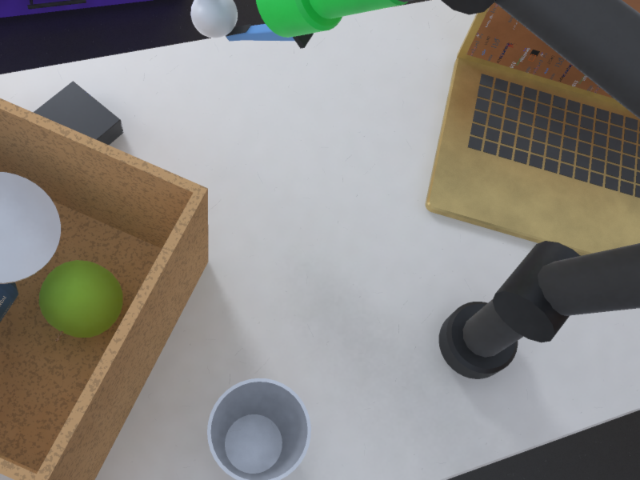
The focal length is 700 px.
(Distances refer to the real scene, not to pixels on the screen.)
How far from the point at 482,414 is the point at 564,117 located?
1.271ft

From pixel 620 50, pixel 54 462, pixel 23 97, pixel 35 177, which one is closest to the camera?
pixel 620 50

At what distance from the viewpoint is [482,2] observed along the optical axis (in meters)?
0.45

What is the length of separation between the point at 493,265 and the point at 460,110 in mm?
197

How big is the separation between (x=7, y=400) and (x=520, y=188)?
59.0 cm

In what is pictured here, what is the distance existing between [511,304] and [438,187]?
0.26m

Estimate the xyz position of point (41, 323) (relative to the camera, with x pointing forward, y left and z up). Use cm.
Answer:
(69.1, 27.4, -8.2)

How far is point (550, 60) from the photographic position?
0.85 metres

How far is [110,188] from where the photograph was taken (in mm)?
649

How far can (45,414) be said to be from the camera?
25.95 inches

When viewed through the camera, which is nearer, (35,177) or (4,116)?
(4,116)

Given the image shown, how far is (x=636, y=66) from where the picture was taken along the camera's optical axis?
394mm

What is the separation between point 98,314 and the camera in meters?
0.64

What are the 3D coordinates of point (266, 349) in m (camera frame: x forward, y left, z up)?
(0.716, 0.054, -0.111)

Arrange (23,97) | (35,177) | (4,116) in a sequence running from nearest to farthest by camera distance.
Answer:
(4,116), (35,177), (23,97)

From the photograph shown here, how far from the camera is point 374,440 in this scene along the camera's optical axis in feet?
2.28

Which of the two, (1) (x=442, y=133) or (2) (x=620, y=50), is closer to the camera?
(2) (x=620, y=50)

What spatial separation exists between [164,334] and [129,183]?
6.01 inches

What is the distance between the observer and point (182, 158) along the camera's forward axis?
786 millimetres

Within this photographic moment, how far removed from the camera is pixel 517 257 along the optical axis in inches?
31.41

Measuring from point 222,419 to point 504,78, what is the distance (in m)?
0.54

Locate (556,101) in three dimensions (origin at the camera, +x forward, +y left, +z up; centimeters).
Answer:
(87.7, -29.5, 17.3)
